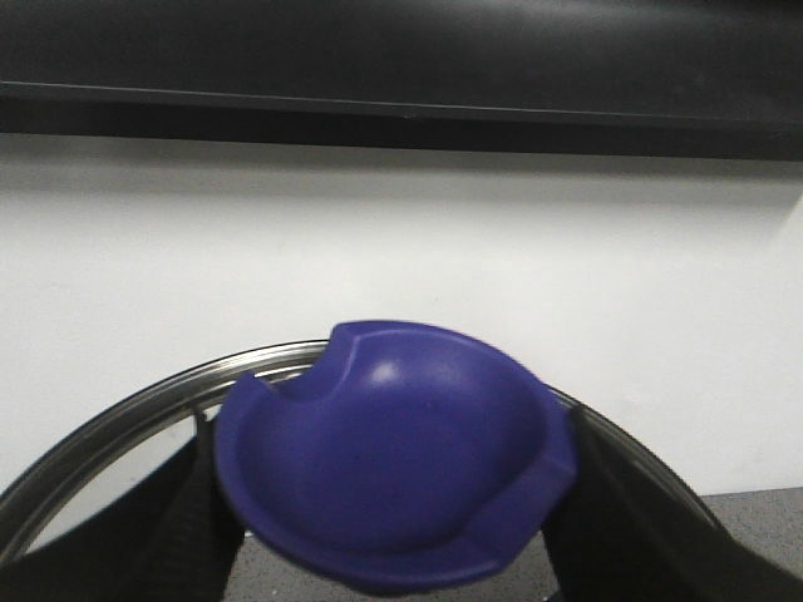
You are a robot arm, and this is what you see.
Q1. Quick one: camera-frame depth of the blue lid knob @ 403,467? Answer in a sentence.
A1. From the viewpoint of this photo, the blue lid knob @ 403,467 is 11.0 centimeters away.

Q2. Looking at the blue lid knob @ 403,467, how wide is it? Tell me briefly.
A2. The blue lid knob @ 403,467 is approximately 5.6 centimeters in width.

